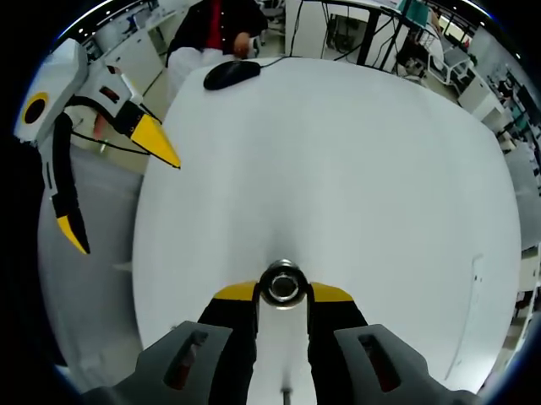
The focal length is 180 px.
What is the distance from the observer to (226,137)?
231mm

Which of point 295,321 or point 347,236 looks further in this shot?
point 347,236

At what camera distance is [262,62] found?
0.939 ft

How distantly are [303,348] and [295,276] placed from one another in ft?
0.37

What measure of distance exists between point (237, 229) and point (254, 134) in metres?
0.13

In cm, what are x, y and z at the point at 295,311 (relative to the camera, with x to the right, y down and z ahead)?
(2.0, 11.3, 16.8)

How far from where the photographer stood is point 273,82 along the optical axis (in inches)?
10.41

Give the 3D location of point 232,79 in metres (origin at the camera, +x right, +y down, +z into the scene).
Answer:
(-0.077, -0.224, 0.253)

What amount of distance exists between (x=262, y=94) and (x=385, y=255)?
0.978 ft

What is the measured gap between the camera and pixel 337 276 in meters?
0.18

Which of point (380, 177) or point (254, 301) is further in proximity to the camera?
point (380, 177)

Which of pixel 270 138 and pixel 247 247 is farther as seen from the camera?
pixel 270 138

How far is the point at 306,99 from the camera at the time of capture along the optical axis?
0.814ft

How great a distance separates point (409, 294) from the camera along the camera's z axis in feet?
0.53

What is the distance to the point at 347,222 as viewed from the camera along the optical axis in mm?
193

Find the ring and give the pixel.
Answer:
(283, 286)

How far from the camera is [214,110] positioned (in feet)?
0.81

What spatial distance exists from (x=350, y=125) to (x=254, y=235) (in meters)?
0.21
